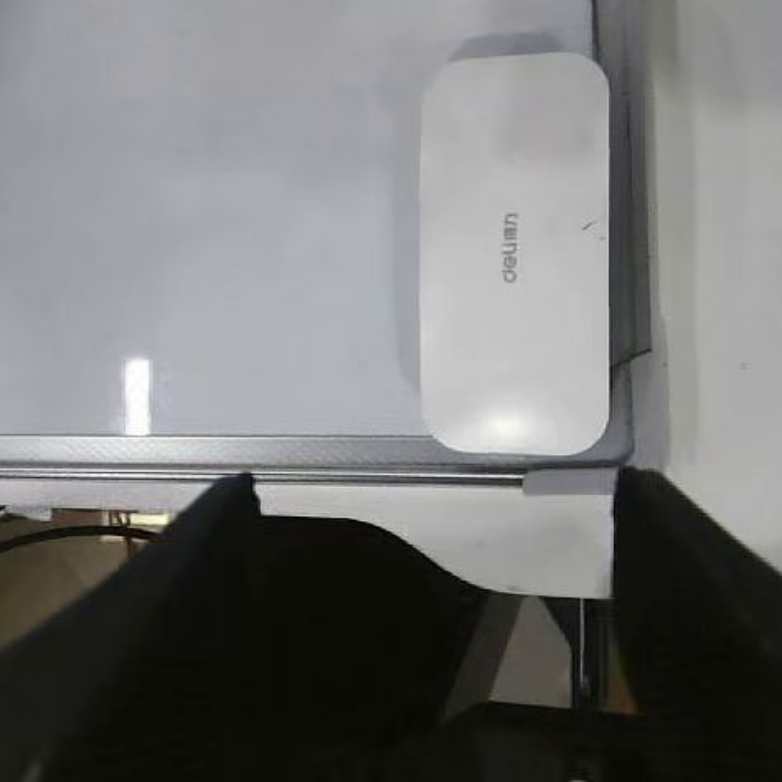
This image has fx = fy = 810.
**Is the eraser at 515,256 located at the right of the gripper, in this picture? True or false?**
True.

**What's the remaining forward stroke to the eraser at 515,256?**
143 millimeters.

